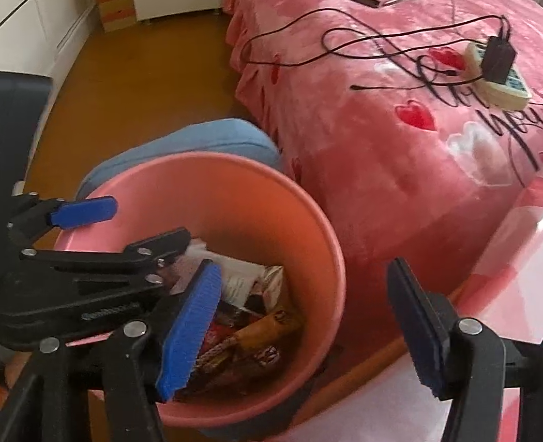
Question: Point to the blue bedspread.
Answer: not visible

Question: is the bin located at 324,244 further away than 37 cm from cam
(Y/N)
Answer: N

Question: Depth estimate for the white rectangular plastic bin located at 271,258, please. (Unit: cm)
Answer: not visible

